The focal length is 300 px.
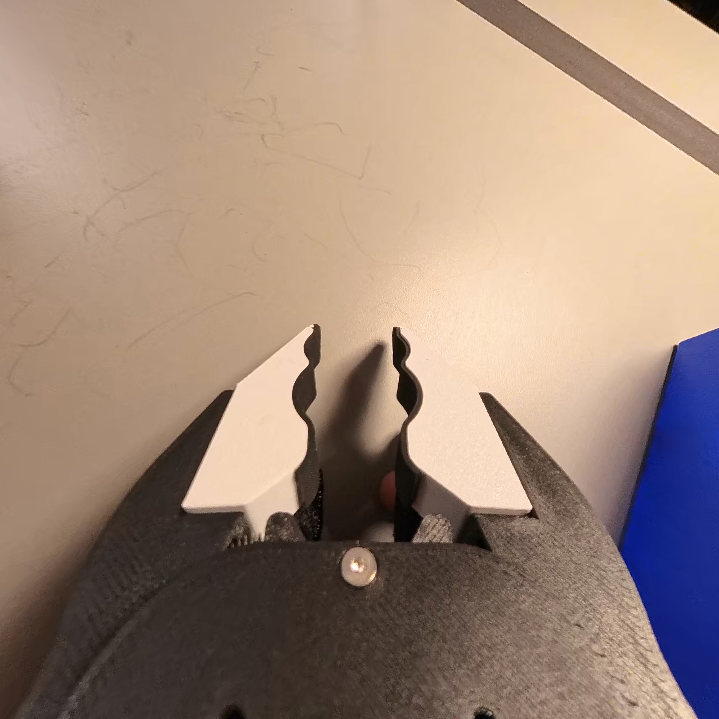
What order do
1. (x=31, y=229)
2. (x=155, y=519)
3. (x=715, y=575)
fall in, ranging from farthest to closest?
(x=31, y=229)
(x=715, y=575)
(x=155, y=519)

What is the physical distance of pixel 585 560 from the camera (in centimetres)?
5.6

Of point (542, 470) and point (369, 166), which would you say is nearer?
point (542, 470)

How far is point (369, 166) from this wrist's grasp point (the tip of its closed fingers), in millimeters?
115

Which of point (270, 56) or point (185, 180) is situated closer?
point (185, 180)

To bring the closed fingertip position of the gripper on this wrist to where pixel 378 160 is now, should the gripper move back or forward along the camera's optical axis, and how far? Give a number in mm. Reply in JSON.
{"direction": "forward", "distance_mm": 39}

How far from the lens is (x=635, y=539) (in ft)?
0.48

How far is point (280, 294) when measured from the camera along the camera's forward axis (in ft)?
0.52

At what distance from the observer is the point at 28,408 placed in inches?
5.05

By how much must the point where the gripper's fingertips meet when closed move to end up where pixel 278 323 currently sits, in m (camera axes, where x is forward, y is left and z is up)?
(0.002, 0.040, 0.005)

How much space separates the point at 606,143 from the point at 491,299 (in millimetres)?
178

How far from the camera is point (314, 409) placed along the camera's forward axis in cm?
14.7

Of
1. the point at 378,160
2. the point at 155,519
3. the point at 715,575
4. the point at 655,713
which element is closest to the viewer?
the point at 655,713

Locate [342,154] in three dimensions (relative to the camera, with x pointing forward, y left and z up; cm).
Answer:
(19.0, 1.0, 12.9)

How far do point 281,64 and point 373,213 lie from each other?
12.5cm

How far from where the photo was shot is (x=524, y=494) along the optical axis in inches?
2.64

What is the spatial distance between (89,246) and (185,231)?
0.04 m

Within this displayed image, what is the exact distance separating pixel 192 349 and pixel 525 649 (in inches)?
6.02

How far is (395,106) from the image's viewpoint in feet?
0.68

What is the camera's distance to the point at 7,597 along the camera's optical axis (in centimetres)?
11.2

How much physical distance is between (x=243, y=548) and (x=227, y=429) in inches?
1.38

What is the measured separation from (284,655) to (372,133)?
0.807 feet

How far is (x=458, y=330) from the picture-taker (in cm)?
17.0

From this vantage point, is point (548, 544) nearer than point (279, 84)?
Yes

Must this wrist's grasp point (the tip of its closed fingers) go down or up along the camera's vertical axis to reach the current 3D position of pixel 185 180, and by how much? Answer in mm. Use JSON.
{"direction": "up", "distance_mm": 86}

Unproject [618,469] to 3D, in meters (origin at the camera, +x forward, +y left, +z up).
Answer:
(0.163, -0.140, -0.060)

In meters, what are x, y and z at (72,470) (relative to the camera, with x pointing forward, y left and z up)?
(0.125, 0.119, -0.046)
